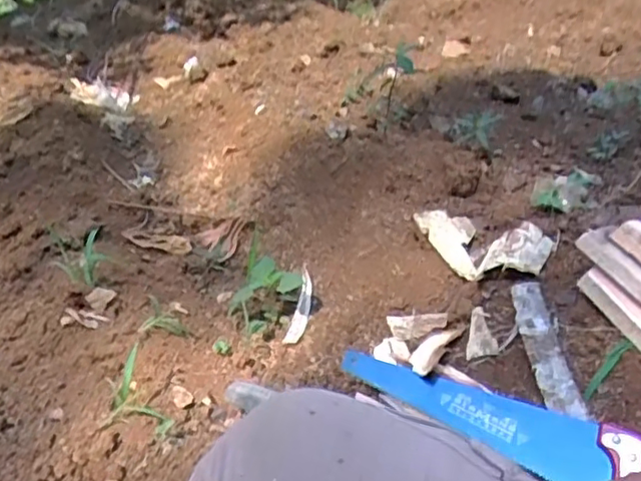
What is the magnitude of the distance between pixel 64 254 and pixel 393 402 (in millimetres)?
714

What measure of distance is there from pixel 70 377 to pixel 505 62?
1631 millimetres

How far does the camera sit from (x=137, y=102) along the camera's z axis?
211.3cm

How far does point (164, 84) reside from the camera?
7.195 feet

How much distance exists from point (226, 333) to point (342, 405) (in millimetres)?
514

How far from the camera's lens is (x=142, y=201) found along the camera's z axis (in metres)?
1.399

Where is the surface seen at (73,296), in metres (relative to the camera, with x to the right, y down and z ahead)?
(-0.413, 0.093, 1.047)

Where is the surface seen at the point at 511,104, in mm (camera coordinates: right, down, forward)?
(405, -288, 1279)

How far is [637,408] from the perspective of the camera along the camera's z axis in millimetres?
693

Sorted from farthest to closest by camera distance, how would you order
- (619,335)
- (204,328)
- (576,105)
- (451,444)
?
(576,105)
(204,328)
(619,335)
(451,444)

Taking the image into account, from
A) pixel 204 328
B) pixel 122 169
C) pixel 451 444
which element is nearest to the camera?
pixel 451 444

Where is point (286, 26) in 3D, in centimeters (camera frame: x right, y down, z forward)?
(-12.8, -82.0, 235.3)

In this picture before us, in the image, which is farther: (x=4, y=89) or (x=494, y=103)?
(x=4, y=89)

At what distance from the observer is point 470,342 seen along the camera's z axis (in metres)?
0.818

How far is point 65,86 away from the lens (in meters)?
2.154

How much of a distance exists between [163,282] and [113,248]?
0.153m

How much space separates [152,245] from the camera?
126.6cm

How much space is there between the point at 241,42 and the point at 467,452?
80.22 inches

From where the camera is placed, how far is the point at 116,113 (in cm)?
203.6

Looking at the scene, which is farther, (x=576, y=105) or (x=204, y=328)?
(x=576, y=105)

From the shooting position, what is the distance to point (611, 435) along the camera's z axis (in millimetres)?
662

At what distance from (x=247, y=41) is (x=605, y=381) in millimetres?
1925

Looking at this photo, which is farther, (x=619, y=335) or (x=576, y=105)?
(x=576, y=105)
